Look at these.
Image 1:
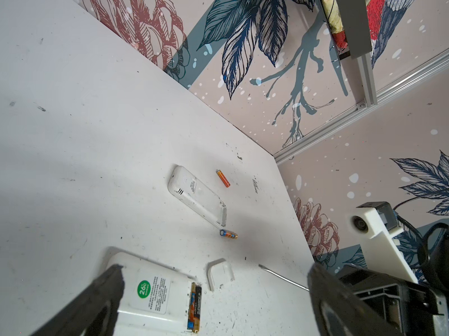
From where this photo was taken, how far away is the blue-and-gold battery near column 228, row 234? 0.358 m.
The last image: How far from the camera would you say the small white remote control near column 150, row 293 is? 0.197 m.
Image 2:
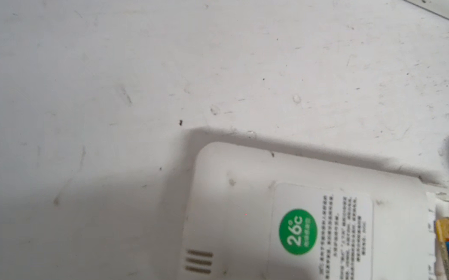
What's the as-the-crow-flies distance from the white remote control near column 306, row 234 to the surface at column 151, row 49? 0.089 m.
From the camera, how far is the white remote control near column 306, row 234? 0.102 m.
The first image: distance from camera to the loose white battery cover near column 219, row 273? 0.307 m.
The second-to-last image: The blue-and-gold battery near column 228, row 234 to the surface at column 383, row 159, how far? 0.660 m.
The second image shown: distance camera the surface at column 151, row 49 0.118 m.
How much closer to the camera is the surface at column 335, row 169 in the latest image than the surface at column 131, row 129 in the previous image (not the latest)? 0.187 m.
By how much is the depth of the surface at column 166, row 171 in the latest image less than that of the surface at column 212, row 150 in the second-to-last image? 0.364 m.
